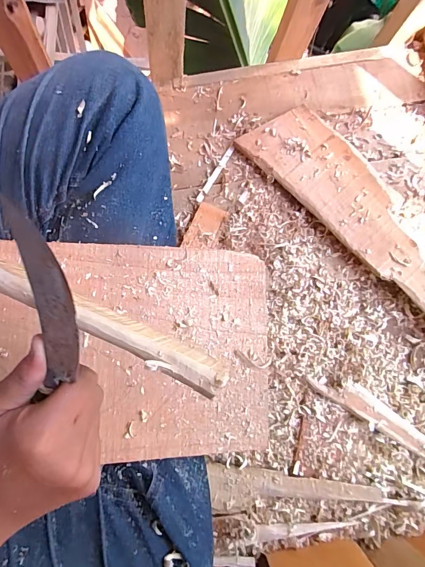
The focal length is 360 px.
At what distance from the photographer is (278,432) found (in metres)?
0.509

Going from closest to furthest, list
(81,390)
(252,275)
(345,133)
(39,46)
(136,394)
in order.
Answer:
(81,390) → (136,394) → (252,275) → (39,46) → (345,133)

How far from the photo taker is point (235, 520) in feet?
1.567

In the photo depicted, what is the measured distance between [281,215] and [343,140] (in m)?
0.148

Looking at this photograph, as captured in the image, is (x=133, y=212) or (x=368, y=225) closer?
(x=133, y=212)

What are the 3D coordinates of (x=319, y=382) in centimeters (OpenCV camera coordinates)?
(14.3, 13.6, 52.6)

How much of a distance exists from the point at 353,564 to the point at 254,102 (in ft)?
2.096

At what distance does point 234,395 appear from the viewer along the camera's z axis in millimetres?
364

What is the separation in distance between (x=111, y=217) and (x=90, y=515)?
0.263 m

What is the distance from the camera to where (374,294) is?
0.561 metres

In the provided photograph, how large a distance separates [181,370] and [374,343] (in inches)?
17.79

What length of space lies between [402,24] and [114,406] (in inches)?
27.55

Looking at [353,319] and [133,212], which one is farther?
[353,319]

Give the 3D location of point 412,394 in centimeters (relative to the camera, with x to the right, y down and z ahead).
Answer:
(27.2, 15.4, 54.3)

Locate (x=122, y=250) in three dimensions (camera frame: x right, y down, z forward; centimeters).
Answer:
(-8.8, -3.1, 33.5)

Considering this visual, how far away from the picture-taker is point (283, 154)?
554mm

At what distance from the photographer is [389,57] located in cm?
62.0

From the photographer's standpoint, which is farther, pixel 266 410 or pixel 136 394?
pixel 266 410

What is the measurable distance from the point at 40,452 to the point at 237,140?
20.01 inches

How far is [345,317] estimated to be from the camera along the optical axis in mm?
549

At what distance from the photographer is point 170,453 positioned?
345mm

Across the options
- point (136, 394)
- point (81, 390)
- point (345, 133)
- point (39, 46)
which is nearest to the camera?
point (81, 390)

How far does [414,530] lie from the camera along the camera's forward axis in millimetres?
510
